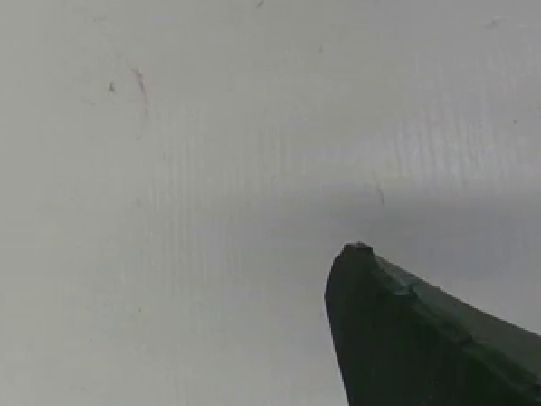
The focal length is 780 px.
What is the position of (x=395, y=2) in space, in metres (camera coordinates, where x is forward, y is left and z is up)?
(0.344, -0.051, 0.085)

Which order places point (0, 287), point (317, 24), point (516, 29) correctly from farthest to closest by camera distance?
point (0, 287)
point (317, 24)
point (516, 29)

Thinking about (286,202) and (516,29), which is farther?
(286,202)

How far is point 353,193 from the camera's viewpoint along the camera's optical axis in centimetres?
35.3

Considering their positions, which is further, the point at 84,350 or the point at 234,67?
the point at 84,350

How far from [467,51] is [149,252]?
0.17m

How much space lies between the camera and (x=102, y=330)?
0.40 m

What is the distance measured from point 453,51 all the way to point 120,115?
157mm

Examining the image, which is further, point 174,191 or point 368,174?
point 174,191

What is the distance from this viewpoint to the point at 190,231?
0.38 m

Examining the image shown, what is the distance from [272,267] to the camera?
365 mm

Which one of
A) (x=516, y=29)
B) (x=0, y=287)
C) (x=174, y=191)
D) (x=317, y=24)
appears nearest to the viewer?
(x=516, y=29)

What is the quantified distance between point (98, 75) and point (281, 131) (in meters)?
0.10

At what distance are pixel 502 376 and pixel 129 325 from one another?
0.32 meters

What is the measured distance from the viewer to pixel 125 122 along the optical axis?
387 mm

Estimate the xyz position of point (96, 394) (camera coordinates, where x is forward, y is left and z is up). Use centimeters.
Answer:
(39.7, 9.0, -9.9)

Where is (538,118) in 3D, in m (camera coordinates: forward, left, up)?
(0.329, -0.101, 0.033)

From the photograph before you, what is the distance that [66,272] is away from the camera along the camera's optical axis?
1.316ft

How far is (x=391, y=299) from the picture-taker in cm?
12.4

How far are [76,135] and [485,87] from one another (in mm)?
195

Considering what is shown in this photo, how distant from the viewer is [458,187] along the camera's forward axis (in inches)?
13.33

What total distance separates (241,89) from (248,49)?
1.9cm

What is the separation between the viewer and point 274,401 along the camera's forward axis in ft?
1.20
